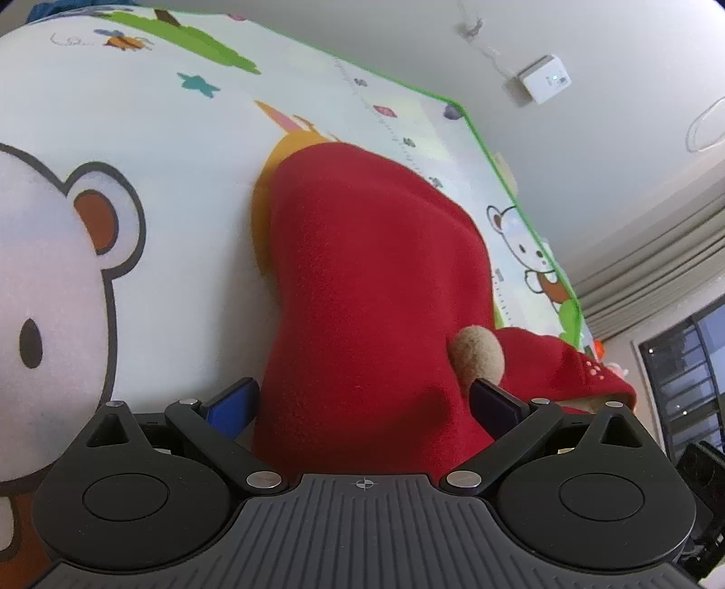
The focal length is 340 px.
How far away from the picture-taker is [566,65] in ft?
2.383

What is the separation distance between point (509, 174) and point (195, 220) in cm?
101.9

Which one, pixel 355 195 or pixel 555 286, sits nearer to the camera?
pixel 355 195

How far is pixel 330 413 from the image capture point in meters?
0.129

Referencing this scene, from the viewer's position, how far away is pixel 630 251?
1645mm

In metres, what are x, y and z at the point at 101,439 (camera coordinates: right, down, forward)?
(-0.074, 0.039, 0.067)

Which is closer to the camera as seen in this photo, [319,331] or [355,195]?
[319,331]

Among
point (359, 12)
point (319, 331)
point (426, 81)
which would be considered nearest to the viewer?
point (319, 331)

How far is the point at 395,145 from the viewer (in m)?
0.551

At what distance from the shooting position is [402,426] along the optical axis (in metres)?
0.134

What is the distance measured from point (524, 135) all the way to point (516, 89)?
192 millimetres

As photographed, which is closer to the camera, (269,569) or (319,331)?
(269,569)

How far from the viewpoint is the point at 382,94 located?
2.095ft

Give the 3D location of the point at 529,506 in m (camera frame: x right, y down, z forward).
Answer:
(0.032, 0.039, 0.049)

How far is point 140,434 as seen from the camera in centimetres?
6.8

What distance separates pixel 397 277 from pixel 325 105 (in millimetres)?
437

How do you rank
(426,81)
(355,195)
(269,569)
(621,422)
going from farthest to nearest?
(426,81) > (355,195) > (621,422) > (269,569)

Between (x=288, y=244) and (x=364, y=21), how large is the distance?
0.810 metres

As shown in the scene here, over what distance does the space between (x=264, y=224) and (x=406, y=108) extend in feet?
1.950

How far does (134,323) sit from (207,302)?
4.2 cm

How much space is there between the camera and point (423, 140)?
0.627 meters

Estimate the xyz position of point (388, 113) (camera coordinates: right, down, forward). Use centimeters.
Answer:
(5.0, -37.5, 61.0)

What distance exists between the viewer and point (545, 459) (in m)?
0.063
